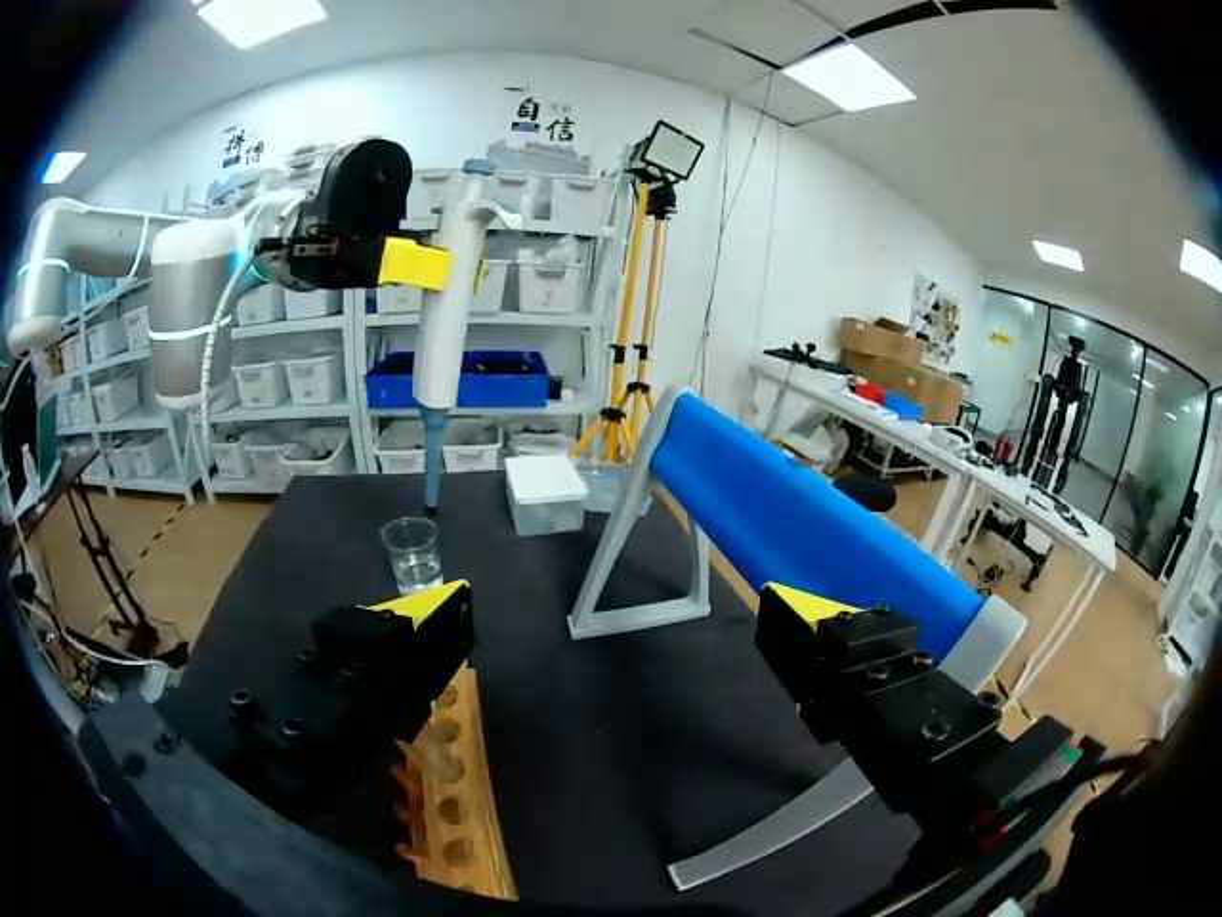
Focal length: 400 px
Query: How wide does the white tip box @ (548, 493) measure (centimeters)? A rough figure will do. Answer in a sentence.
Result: The white tip box @ (548, 493) measures 11 cm across.
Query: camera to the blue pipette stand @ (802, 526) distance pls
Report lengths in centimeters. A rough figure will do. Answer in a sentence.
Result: From the viewpoint of this photo, the blue pipette stand @ (802, 526) is 18 cm away.
